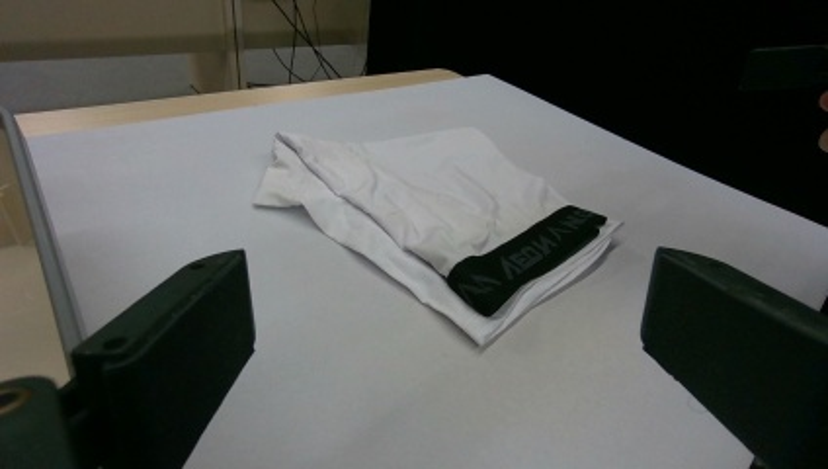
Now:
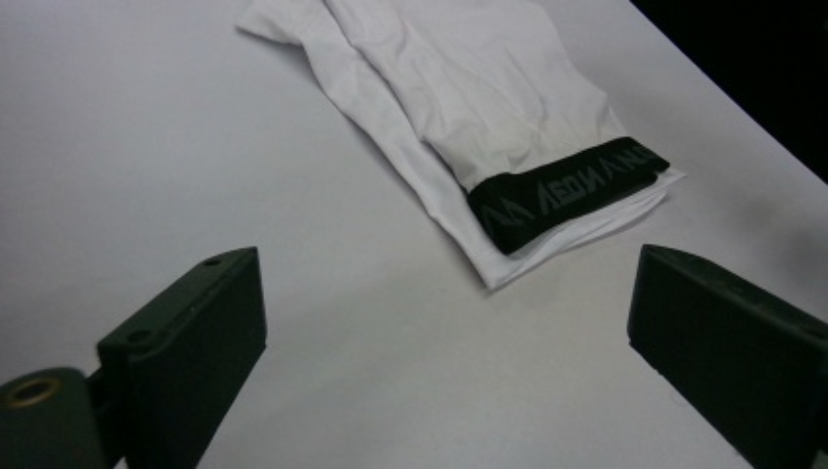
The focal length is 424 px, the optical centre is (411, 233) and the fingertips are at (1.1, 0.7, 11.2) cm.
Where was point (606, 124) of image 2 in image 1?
[548, 200]
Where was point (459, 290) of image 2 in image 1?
[457, 352]
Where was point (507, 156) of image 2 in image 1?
[471, 243]
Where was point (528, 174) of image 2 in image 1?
[491, 254]
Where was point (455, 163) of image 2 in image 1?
[432, 259]
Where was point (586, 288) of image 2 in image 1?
[563, 329]
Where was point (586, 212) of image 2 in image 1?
[546, 270]
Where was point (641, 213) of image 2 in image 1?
[594, 261]
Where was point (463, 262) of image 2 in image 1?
[455, 330]
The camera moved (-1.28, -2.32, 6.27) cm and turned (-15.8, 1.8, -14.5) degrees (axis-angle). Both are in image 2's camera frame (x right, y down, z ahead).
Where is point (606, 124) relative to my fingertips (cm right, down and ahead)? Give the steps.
In image 1: (548, 200)
Lens distortion: small
Corrected for the turn = (548, 200) rotated by (15.8, -1.8, 14.5) degrees = (559, 115)
Disparity in x = 559 − 606 = -47 px
Pixels from centre = 559 − 411 = 148 px
Depth = (focal length × move right − pixels from centre × move ahead) ÷ disparity = (424 × (-1.28) − 148 × 6.27) ÷ (-47) = (-542.72 − 927.96) ÷ (-47) = -1470.68 ÷ (-47) = 31.3 cm
Right of the camera ≈ 14.5 cm
Down from the camera ≈ -8.2 cm
Offset = (right, down, depth) − fingertips = (14.5, -8.2, 31.3) − (1.1, 0.7, 11.2) = (13.4, -8.9, 20.1) cm
If I closed now, would that point be between the fingertips? no
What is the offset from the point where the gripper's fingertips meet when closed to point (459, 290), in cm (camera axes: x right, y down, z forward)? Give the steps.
In image 1: (457, 352)
Lens distortion: small
Corrected for the turn = (457, 352) rotated by (15.8, -1.8, 14.5) degrees = (427, 239)
Disparity in y = 239 − 290 = -51 px
Pixels from centre = 239 − 233 = 6 px
Depth = (focal length × move down − pixels from centre × move ahead) ÷ disparity = (424 × (-2.32) − 6 × 6.27) ÷ (-51) = (-983.68 − 37.62) ÷ (-51) = -1021.3 ÷ (-51) = 20.0 cm
Right of the camera = (x − centre x) × depth ÷ focal length = (459 − 411) × 20.0 ÷ 424 = 2.3 cm
Down from the camera = (y − centre y) × depth ÷ focal length = (290 − 233) × 20.0 ÷ 424 = 2.7 cm
Offset = (right, down, depth) − fingertips = (2.3, 2.7, 20.0) − (1.1, 0.7, 11.2) = (1.2, 2.0, 8.8) cm
If I closed now, would that point be between the fingertips? no
